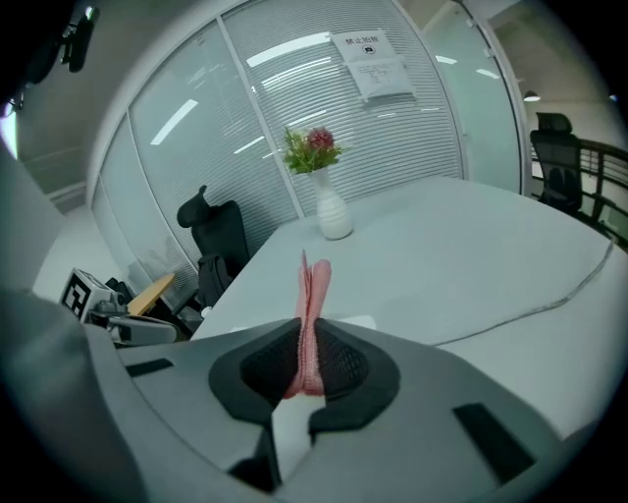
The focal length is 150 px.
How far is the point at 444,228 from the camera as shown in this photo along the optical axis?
27.4 centimetres

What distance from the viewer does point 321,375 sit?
9.1 cm

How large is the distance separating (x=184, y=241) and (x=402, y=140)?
172.4cm

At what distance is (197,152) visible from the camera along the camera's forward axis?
2.381 ft

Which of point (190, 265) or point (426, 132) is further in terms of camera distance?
point (190, 265)

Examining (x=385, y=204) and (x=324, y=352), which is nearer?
(x=324, y=352)

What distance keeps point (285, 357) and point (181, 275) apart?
5.943 ft

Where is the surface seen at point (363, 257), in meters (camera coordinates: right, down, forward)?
(0.113, 0.020, 0.311)

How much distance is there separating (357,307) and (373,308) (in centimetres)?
2.4

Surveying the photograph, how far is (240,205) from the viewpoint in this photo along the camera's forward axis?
2.904 ft

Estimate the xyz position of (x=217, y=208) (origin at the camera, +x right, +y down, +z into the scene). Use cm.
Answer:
(-56.0, -23.9, 77.9)

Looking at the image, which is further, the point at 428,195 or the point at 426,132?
the point at 426,132

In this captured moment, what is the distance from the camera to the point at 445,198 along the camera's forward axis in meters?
0.388

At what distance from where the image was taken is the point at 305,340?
0.101 m

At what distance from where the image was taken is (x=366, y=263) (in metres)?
0.290

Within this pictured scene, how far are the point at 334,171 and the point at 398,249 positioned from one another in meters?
0.621

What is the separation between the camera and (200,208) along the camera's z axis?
69.3cm

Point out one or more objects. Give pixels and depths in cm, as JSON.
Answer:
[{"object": "pink cloth", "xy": [312, 306], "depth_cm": 10.4}]
